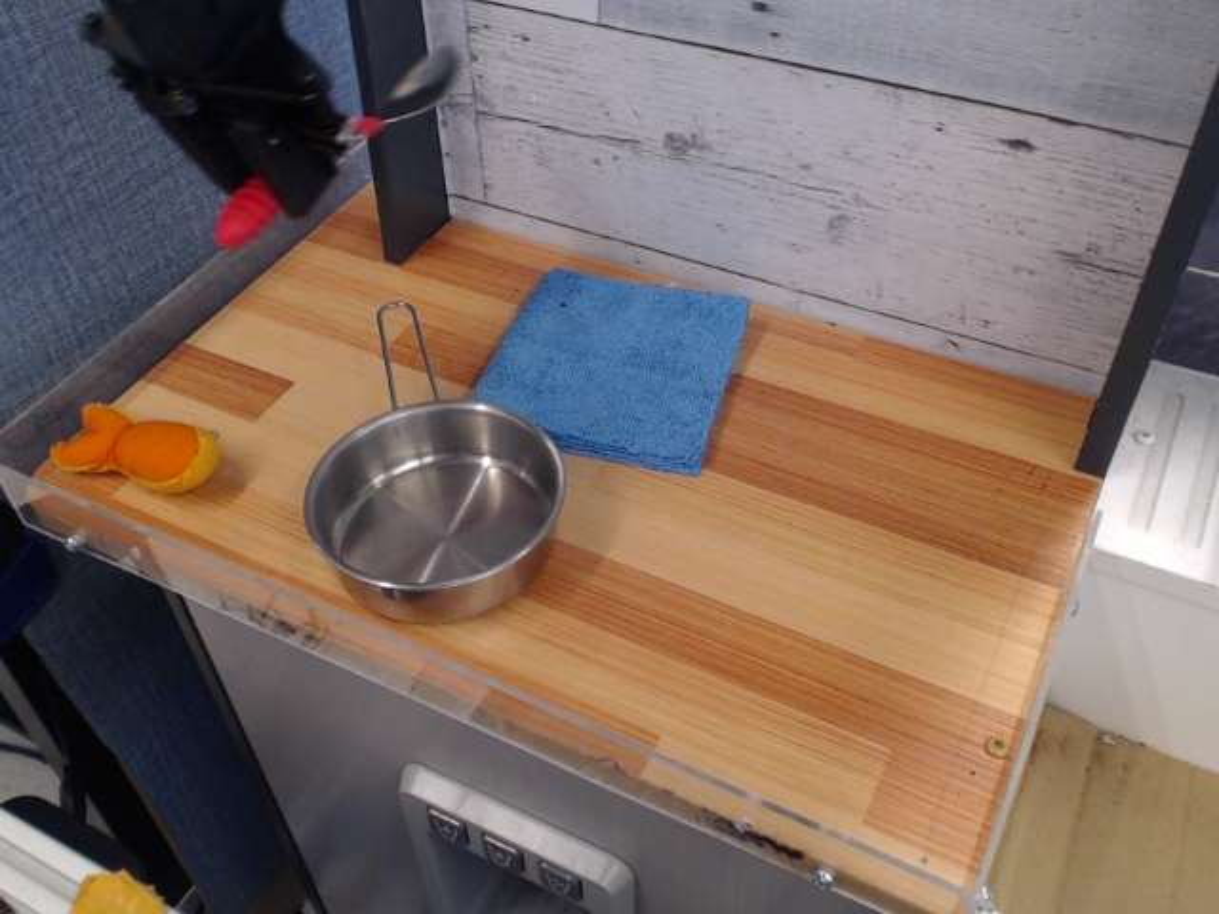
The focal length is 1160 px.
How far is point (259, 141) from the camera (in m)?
0.37
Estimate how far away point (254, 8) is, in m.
0.37
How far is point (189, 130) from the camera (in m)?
0.40
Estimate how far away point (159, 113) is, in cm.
39.0
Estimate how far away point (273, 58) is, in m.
0.36
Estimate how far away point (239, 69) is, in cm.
36.3
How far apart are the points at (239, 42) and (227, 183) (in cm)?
6.8
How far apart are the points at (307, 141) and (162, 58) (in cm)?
4.9
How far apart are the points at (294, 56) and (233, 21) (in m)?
0.02
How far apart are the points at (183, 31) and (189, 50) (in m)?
0.006
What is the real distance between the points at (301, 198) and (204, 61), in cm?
6.0
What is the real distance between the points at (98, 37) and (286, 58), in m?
0.07
